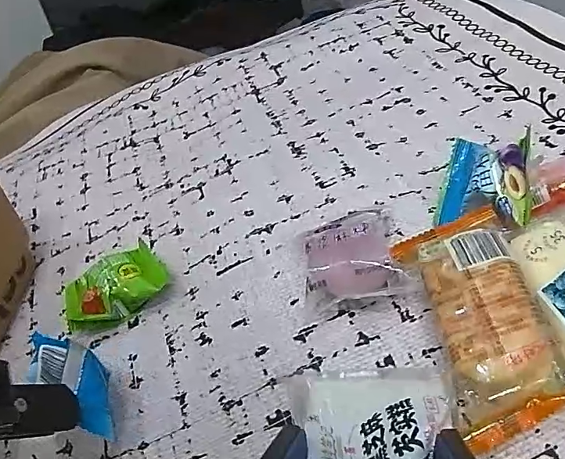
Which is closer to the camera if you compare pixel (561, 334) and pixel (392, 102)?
Pixel (561, 334).

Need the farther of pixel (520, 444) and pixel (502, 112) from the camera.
Pixel (502, 112).

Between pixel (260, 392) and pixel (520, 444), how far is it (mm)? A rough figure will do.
106 mm.

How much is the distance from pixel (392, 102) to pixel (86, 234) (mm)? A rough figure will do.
225 mm.

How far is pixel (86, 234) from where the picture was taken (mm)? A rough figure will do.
381 mm.

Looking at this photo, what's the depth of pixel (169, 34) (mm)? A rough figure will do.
1439 mm.

